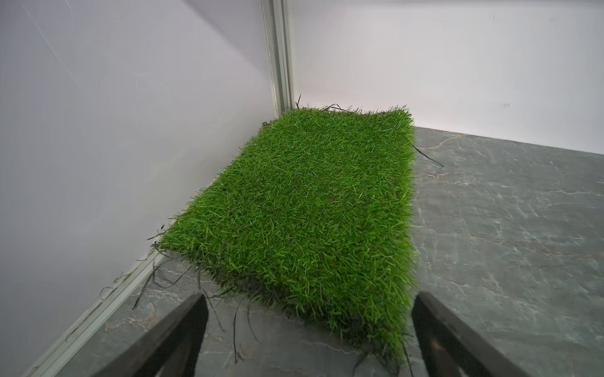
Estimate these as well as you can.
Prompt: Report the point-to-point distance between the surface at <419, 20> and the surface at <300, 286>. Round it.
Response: 0.39 m

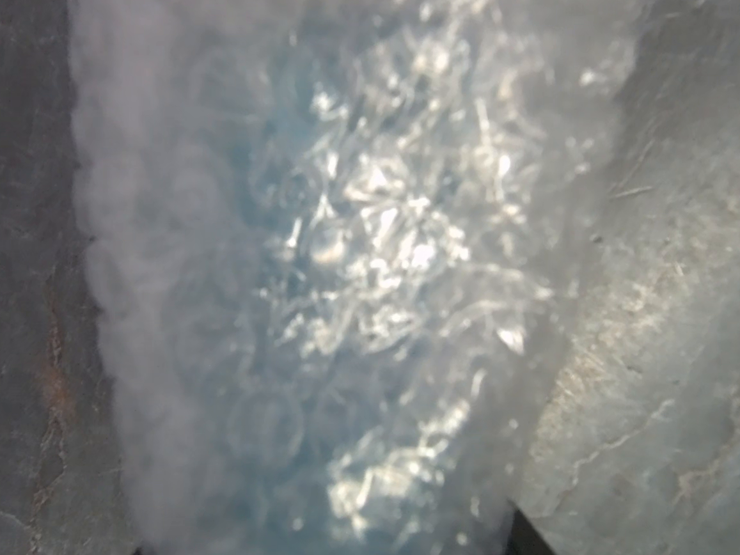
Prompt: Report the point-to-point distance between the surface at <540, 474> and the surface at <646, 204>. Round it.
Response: 0.07 m

